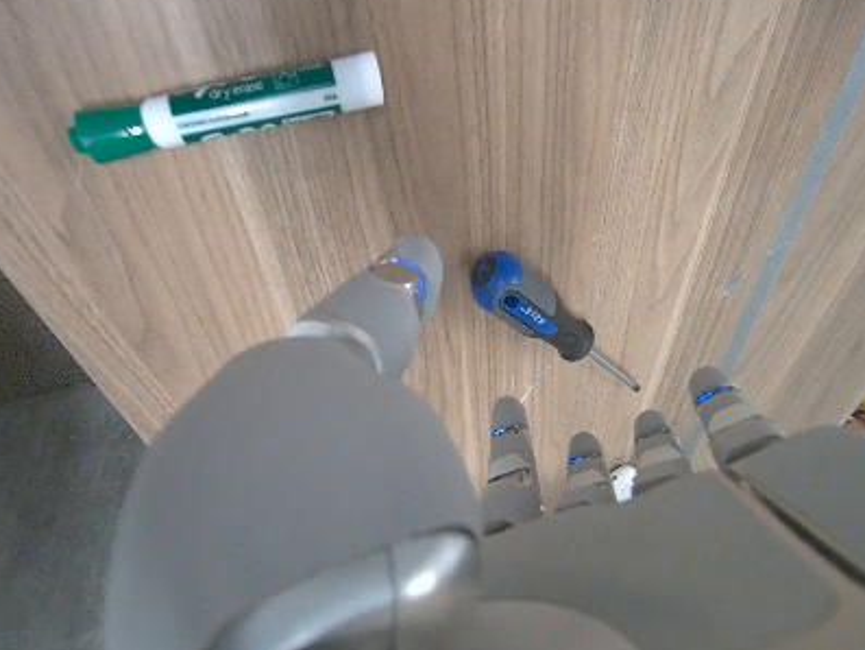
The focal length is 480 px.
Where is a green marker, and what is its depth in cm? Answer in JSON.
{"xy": [330, 88], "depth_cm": 19.4}
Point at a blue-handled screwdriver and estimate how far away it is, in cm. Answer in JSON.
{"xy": [513, 295], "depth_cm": 27.5}
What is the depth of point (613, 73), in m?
0.242
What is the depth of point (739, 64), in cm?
26.0
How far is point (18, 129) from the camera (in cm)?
18.7
